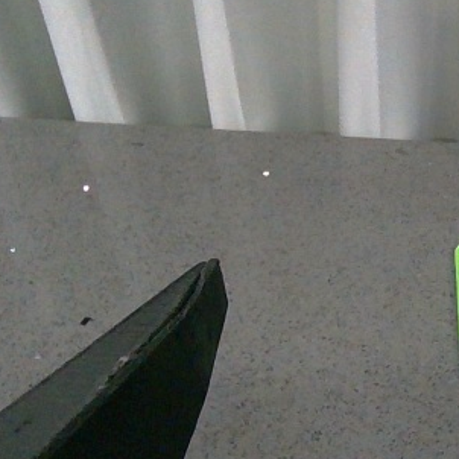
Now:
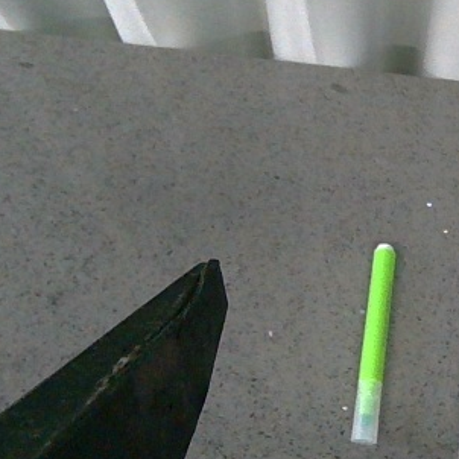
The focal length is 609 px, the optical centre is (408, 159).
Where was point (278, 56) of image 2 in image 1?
[347, 134]
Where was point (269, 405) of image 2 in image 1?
[382, 362]
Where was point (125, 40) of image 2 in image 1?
[218, 126]
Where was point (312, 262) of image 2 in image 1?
[401, 263]
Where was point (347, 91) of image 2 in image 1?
[409, 154]
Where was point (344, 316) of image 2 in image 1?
[436, 299]
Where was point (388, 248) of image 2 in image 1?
out of view
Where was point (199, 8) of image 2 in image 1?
[282, 98]
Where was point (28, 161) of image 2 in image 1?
[144, 204]
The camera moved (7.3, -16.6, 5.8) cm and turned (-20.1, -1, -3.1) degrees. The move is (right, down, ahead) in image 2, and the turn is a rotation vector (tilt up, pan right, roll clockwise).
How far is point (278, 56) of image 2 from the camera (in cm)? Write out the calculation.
Same point in image 1: (347, 134)
Lens distortion: small
With the camera's turn undone = (347, 134) rotated by (20.1, 1, 3.1) degrees = (361, -96)
Parallax in y = -96 - 56 = -152 px
Pixels from centre = -96 - 159 = -255 px
Depth = (focal length · move down - pixels from centre · move ahead) / parallax = (609 · (-16.6) - (-255) · 5.8) / (-152) = (-10109.4 - (-1479)) / (-152) = -8630.4 / (-152) = 56.8 cm
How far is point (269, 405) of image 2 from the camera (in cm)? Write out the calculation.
Same point in image 1: (382, 362)
Lens distortion: small
With the camera's turn undone = (382, 362) rotated by (20.1, 1, 3.1) degrees = (389, 140)
Parallax in y = 140 - 405 = -265 px
Pixels from centre = 140 - 159 = -19 px
Depth = (focal length · move down - pixels from centre · move ahead) / parallax = (609 · (-16.6) - (-19) · 5.8) / (-265) = (-10109.4 - (-110.2)) / (-265) = -9999.2 / (-265) = 37.7 cm
